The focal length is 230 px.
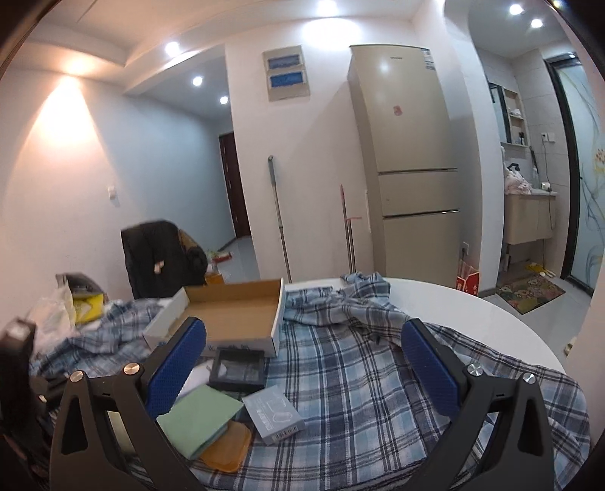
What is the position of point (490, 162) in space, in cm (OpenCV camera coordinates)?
(127.8, -60.5, 108.9)

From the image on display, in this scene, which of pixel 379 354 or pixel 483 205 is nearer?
pixel 379 354

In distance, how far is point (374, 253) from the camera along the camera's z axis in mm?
1715

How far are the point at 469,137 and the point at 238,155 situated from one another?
172.3cm

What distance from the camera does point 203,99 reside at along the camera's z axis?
8.677ft

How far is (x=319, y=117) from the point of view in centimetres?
151.8

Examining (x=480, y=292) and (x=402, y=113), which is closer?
(x=402, y=113)

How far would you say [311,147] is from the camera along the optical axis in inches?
62.78

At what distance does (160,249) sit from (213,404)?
58.97 inches

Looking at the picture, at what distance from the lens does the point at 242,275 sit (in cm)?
266.4

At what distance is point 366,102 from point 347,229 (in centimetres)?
82.2

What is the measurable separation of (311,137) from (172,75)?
172.0 centimetres

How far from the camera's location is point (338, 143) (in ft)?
5.139

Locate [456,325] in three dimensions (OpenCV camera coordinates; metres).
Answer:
(0.247, 0.117, 0.297)

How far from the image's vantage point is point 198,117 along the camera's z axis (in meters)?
3.246

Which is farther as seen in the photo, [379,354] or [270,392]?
[379,354]

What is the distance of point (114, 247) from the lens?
159.7 cm

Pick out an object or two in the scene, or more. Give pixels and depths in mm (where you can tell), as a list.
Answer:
- plaid cloth [359,378]: 251 mm
- cardboard box [235,314]: 434 mm
- plastic bag [57,314]
- grey-blue carton [272,416]: 194 mm
- dark chair [163,257]: 1410 mm
- round white table [453,306]: 345 mm
